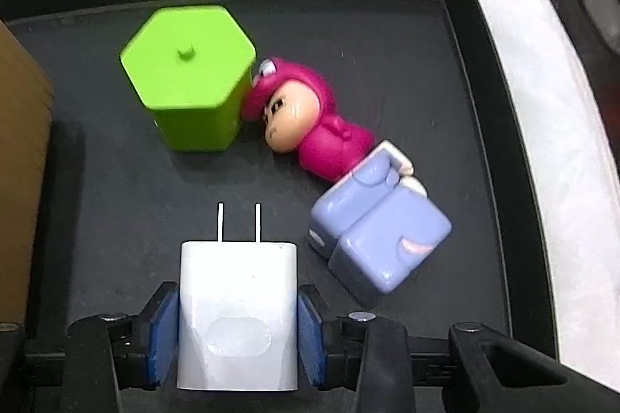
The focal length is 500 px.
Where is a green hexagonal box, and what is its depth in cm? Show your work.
Location: (191, 86)
Endpoints: (145, 108), (251, 42)
Size in the image = √((251 − 145)² + (108 − 42)²) = 125 px
Real size ≈ 4.9 cm
Depth = focal length × real size / size in the image = 500 × 4.9 / 125 = 19.6 cm
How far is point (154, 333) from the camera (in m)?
0.101
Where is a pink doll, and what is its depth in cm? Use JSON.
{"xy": [314, 129], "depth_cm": 19.7}
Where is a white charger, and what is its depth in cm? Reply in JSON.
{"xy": [238, 322], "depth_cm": 12.0}
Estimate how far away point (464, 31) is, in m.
0.230
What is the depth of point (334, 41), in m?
0.241
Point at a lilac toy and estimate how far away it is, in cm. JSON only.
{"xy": [381, 239], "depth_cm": 16.4}
